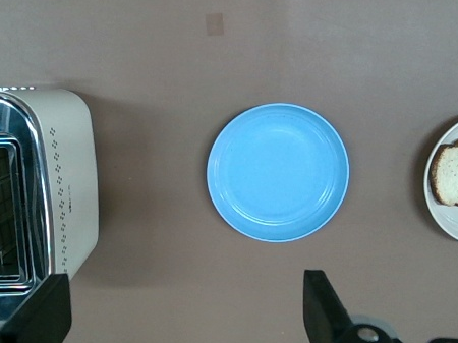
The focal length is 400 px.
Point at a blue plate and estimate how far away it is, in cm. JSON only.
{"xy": [278, 165], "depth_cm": 56.3}
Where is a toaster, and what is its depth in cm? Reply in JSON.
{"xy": [18, 143], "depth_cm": 38.3}
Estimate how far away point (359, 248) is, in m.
0.587
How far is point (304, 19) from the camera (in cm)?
54.6
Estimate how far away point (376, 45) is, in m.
0.551
